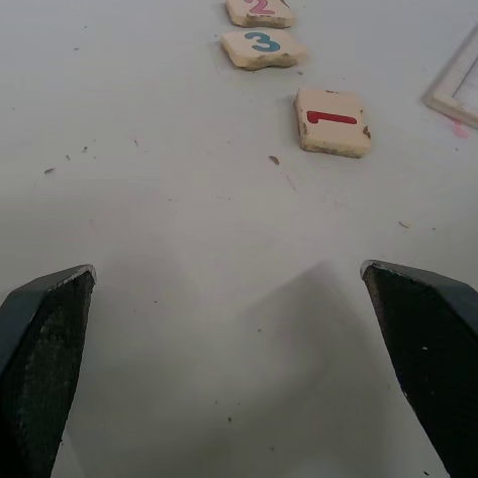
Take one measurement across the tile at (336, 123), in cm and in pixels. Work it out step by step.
Real span ≈ 2.9 cm
Opposite edges: (298, 121), (367, 125)
Apparent span = √((367 - 298)² + (125 - 121)²) = 69 px
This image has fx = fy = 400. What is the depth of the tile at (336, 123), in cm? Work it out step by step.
Distance from the camera = focal length × real span / apparent span = 400 × 2.9 / 69 = 16.8 cm
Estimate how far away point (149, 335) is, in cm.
10.0
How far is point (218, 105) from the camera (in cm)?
16.3
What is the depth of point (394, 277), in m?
0.086
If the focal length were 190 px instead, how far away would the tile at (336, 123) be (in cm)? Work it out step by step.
Distance from the camera = focal length × real span / apparent span = 190 × 2.9 / 69 = 8.0 cm
